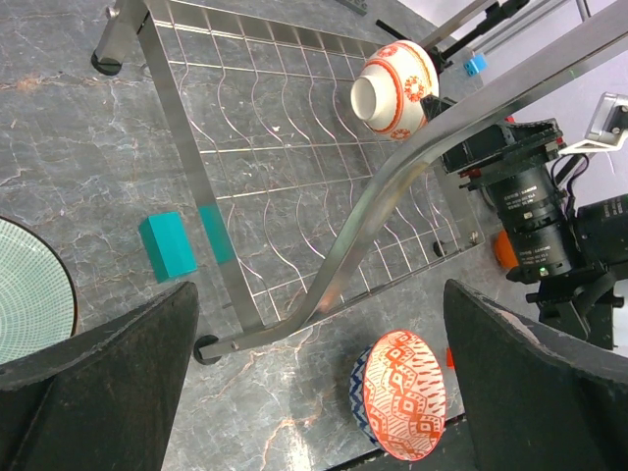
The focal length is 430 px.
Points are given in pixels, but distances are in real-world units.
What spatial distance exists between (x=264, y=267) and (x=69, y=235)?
166 millimetres

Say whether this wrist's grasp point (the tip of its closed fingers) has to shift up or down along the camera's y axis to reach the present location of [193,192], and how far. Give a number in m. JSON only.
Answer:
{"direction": "up", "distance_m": 0.054}

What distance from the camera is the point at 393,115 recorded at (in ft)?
1.515

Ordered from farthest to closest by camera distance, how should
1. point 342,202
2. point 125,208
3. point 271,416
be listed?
point 342,202 → point 271,416 → point 125,208

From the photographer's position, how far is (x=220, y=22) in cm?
40.0

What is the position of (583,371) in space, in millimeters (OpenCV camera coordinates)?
(46, 23, 70)

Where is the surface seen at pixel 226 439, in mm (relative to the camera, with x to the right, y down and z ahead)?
(-69, 161, 335)

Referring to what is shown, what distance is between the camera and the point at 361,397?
367 mm

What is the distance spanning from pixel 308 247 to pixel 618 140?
0.298 m

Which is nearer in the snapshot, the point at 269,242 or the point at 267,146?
the point at 269,242

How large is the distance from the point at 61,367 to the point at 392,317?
45.0 cm

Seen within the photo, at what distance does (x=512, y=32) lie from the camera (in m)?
0.921

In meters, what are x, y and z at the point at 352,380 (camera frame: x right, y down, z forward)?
(0.036, 0.133, 0.388)

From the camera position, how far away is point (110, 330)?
0.327 ft

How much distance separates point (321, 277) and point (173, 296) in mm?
102

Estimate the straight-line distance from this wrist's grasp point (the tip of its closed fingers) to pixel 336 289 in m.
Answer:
0.079

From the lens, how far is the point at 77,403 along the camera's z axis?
76 mm

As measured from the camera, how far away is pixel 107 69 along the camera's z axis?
36.4cm

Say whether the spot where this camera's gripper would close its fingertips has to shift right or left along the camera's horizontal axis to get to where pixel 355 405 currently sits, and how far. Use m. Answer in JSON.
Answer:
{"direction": "right", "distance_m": 0.036}

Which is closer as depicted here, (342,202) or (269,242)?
(269,242)

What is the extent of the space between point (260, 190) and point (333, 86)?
0.217 m

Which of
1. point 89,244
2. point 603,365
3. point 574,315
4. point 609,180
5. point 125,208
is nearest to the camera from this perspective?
point 603,365

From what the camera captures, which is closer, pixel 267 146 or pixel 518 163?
pixel 518 163

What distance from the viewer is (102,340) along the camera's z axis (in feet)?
0.305

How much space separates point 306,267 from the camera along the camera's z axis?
44.2 cm

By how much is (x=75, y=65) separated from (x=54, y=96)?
3.7 centimetres

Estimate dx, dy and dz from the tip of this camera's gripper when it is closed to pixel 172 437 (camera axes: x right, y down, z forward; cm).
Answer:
(-10.6, 12.9, 16.1)
